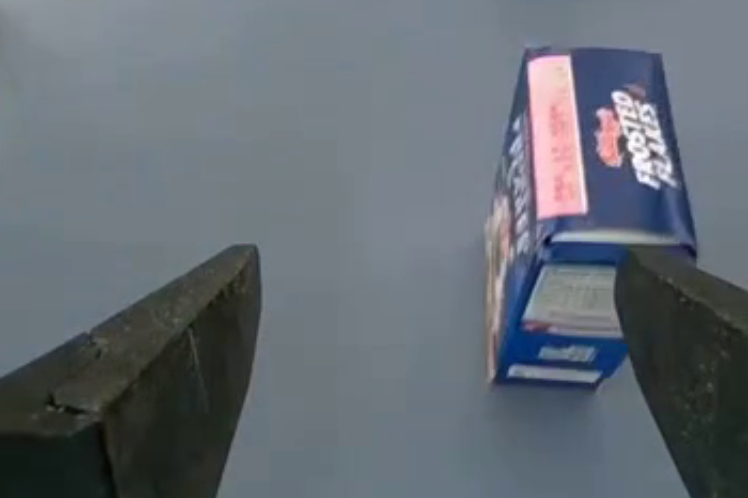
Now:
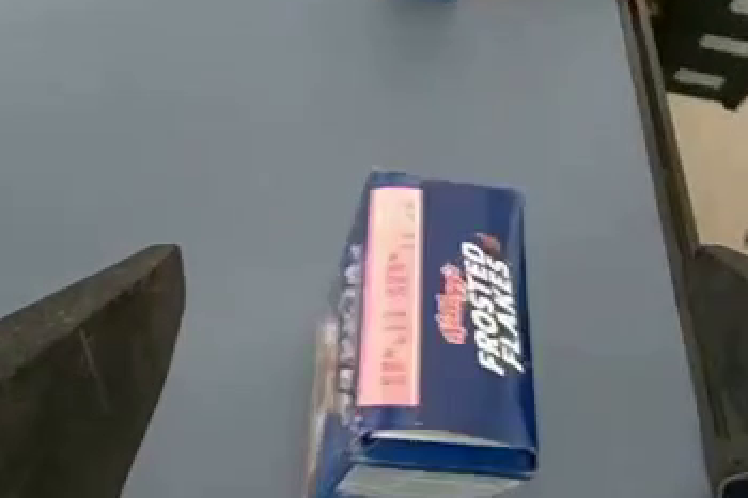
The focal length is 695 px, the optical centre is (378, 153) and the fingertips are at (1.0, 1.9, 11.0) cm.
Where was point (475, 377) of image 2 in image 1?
[635, 190]
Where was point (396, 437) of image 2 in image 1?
[573, 239]
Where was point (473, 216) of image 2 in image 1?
[618, 73]
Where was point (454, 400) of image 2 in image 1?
[618, 207]
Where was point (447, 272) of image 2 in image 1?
[601, 115]
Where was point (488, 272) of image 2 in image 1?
[637, 113]
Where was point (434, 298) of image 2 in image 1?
[593, 134]
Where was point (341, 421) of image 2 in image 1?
[522, 253]
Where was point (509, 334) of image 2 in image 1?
[661, 158]
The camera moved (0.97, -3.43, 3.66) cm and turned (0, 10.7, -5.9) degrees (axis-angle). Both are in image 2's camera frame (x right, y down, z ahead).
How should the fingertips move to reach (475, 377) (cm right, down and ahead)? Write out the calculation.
In image 1: (635, 190)
Lens distortion: small
With the camera's turn undone = (635, 190) rotated by (0, -10.7, 5.9) degrees = (491, 207)
Shift in y = 207 - 377 = -170 px
Pixels from centre = 207 - 153 = 54 px
Depth = (focal length * move down - pixels from centre * move ahead) / shift = (695 * (-3.43) - 54 * 3.66) / (-170) = (-2383.85 - 197.64) / (-170) = -2581.49 / (-170) = 15.2 cm
Right of the camera = (x - centre x) * depth / focal length = (475 - 378) * 15.2 / 695 = 2.1 cm
Down from the camera = (y - centre y) * depth / focal length = (377 - 153) * 15.2 / 695 = 4.9 cm
Offset = (right, down, depth) - fingertips = (2.1, 4.9, 15.2) - (1.0, 1.9, 11.0) = (1.1, 3.0, 4.2) cm
Between the fingers? no
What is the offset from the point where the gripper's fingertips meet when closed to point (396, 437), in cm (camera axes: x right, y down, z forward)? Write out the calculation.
In image 1: (573, 239)
Lens distortion: small
With the camera's turn undone = (573, 239) rotated by (0, -10.7, 5.9) degrees = (429, 249)
Shift in y = 249 - 437 = -188 px
Pixels from centre = 249 - 153 = 96 px
Depth = (focal length * move down - pixels from centre * move ahead) / shift = (695 * (-3.43) - 96 * 3.66) / (-188) = (-2383.85 - 351.36) / (-188) = -2735.21 / (-188) = 14.5 cm
Right of the camera = (x - centre x) * depth / focal length = (396 - 378) * 14.5 / 695 = 0.4 cm
Down from the camera = (y - centre y) * depth / focal length = (437 - 153) * 14.5 / 695 = 5.9 cm
Offset = (right, down, depth) - fingertips = (0.4, 5.9, 14.5) - (1.0, 1.9, 11.0) = (-0.6, 4.0, 3.5) cm
Between the fingers? no
